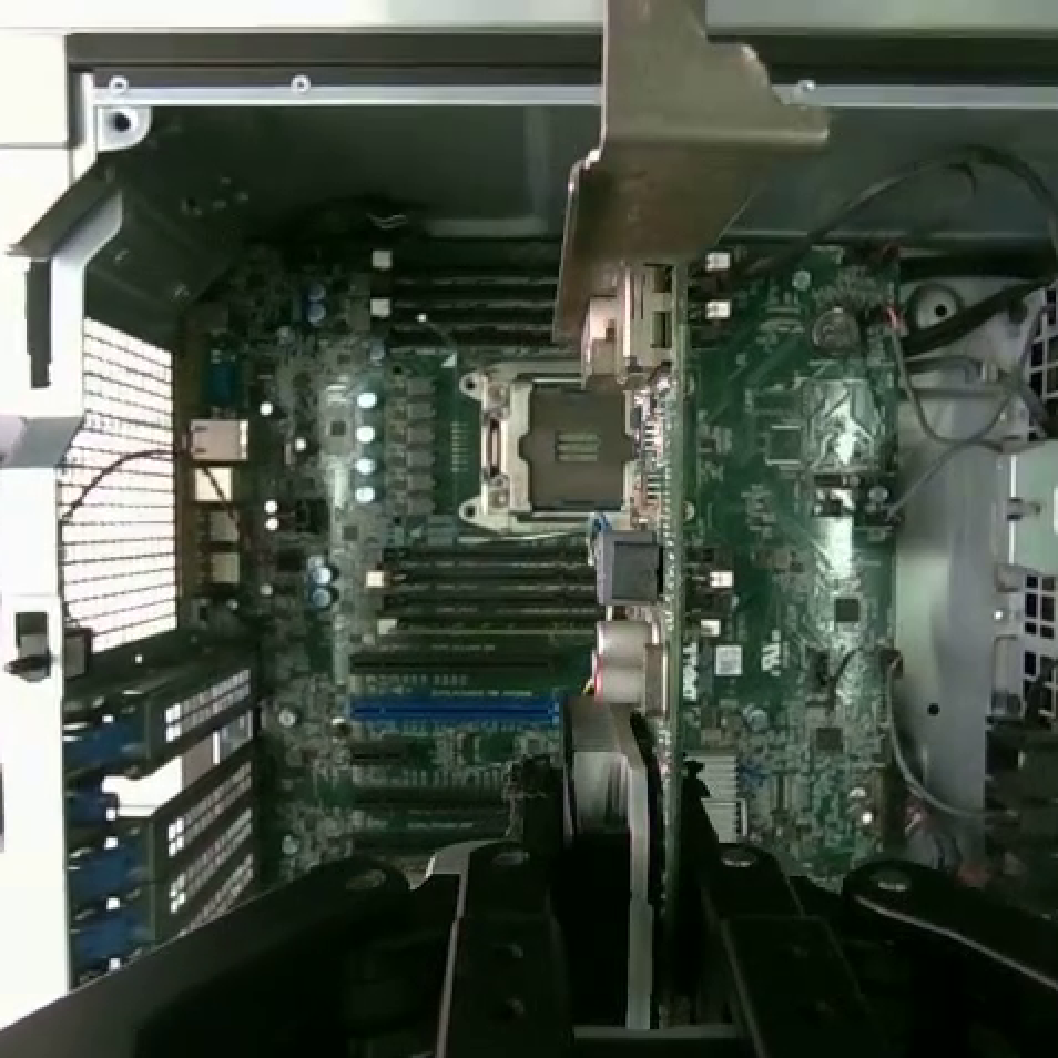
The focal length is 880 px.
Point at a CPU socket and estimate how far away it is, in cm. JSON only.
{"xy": [555, 444], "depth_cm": 38.4}
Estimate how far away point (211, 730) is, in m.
0.338
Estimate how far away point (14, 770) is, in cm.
24.2
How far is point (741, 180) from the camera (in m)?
0.099
